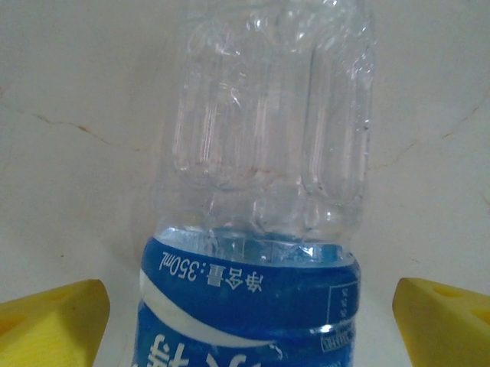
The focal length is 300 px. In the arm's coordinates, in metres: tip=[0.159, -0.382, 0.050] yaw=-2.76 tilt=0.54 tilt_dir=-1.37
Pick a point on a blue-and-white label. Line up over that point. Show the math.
Blue-and-white label: at (211, 313)
Going straight down, the gripper lands at: (250, 294)
Offset right in the image ~ -0.011 m
Offset up in the image ~ 0.004 m
Image right, in the arm's axes = (cos(yaw), sin(yaw)) = (cos(-2.76), sin(-2.76)) = (-0.928, -0.372)
Image up, in the arm's axes = (-sin(yaw), cos(yaw)) = (0.372, -0.928)
Move = offset right * image right + offset up * image up = -0.011 * (-0.928, -0.372) + 0.004 * (0.372, -0.928) = (0.012, 0.000) m
Goal = tip + move = (0.159, -0.382) + (0.012, 0.000) = (0.171, -0.382) m
Length of the move = sqrt(0.012**2 + 0.000**2) = 0.012 m
Lined up to begin with (within 0.02 m)? 0.012 < 0.02, so yes
